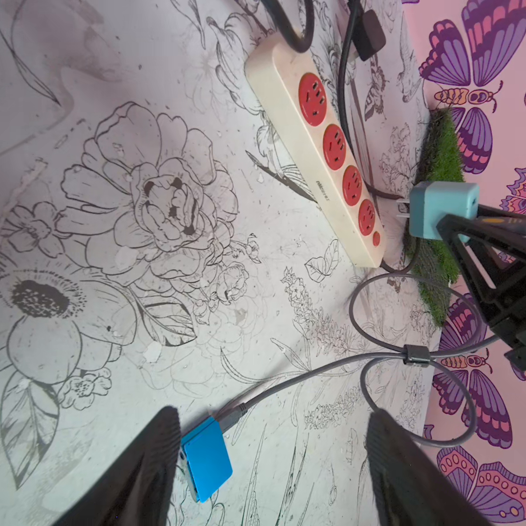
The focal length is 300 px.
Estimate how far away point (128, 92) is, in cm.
16.3
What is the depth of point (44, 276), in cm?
14.0
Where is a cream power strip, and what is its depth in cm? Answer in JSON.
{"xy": [282, 77], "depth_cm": 21.1}
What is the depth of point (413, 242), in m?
0.491
